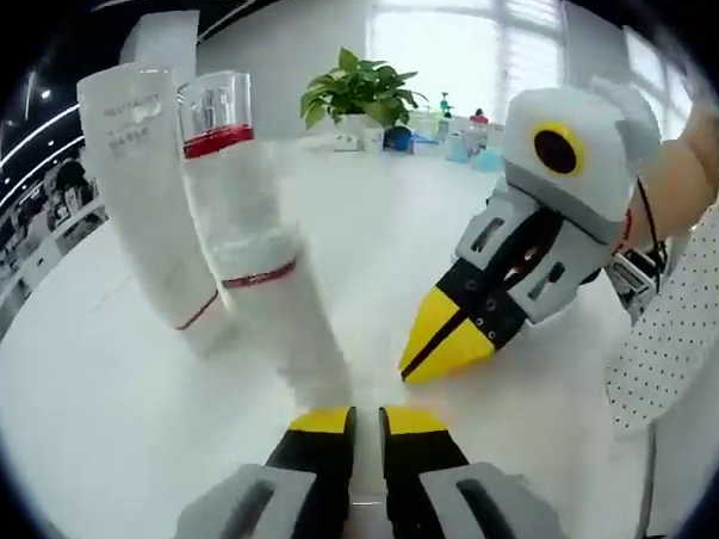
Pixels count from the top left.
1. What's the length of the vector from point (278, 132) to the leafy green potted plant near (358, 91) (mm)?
Around 1982 mm.
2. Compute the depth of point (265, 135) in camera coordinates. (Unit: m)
Looks like 2.276 m.
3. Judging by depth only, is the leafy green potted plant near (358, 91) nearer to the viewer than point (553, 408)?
No
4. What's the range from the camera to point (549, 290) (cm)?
9.6 cm from the camera.
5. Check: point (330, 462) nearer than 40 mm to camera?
No
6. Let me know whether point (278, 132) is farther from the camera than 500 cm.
No
